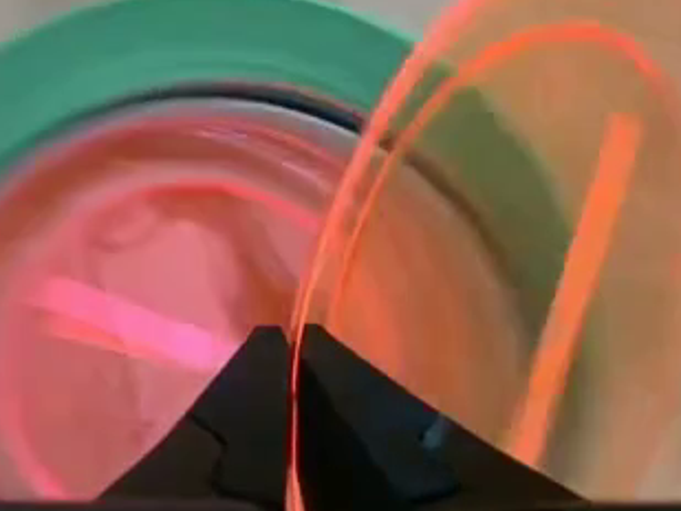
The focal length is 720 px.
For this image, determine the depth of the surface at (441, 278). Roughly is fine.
222 mm
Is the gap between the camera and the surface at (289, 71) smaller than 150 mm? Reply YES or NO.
NO
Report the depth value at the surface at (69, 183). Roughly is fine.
222 mm
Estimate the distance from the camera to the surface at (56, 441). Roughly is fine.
198 mm
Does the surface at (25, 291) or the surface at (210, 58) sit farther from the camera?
The surface at (210, 58)
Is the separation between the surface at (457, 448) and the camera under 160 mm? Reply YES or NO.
YES
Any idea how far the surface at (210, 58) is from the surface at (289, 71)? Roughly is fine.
29 mm
